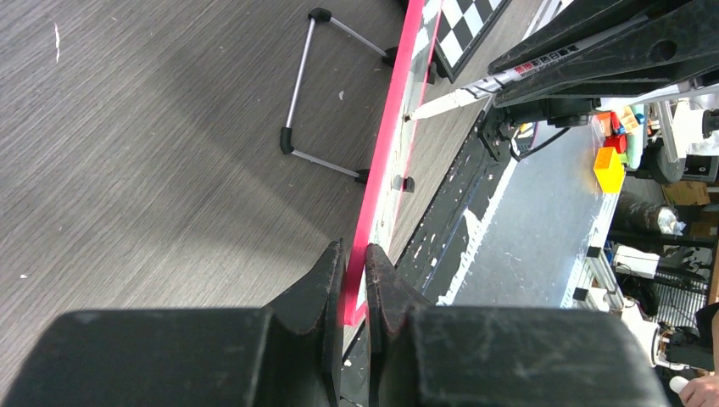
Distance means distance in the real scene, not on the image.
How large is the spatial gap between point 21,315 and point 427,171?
422 millimetres

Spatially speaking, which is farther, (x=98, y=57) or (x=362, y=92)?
(x=362, y=92)

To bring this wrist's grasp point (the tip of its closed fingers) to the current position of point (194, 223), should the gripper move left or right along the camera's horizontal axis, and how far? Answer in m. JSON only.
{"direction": "left", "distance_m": 0.137}

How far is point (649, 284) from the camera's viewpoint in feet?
10.456

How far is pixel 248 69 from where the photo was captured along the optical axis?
0.334 meters

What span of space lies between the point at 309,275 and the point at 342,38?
35.7 cm

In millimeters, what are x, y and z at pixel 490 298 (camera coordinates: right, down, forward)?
(215, 150, 597)

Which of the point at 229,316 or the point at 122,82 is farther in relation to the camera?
the point at 122,82

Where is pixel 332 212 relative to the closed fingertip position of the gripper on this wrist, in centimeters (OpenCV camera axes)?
(-2.6, -1.1, 24.8)

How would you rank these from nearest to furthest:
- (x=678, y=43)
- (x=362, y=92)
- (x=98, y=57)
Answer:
(x=678, y=43), (x=98, y=57), (x=362, y=92)

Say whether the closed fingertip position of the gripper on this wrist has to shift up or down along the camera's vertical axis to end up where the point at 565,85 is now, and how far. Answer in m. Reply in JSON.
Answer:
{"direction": "up", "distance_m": 0.077}

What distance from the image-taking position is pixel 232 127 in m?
0.327

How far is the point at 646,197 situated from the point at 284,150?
388.3 centimetres

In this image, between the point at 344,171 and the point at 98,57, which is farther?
the point at 344,171

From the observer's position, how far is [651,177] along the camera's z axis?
153.2 cm

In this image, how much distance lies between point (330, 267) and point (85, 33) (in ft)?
0.911

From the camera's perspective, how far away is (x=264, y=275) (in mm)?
350

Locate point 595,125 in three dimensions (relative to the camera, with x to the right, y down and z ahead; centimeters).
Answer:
(56.6, -19.1, 86.8)

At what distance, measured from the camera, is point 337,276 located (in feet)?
0.334

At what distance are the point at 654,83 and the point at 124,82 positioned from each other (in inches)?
13.29

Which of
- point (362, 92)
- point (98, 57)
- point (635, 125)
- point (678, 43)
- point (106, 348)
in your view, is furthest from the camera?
point (635, 125)

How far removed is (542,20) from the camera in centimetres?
68.2

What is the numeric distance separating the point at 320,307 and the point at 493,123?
568 mm

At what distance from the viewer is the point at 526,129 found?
65.4 centimetres

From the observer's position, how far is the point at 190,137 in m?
0.305

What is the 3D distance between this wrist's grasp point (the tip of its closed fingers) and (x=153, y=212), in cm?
21.3

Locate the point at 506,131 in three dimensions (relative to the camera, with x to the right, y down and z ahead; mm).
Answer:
(243, -122, 602)
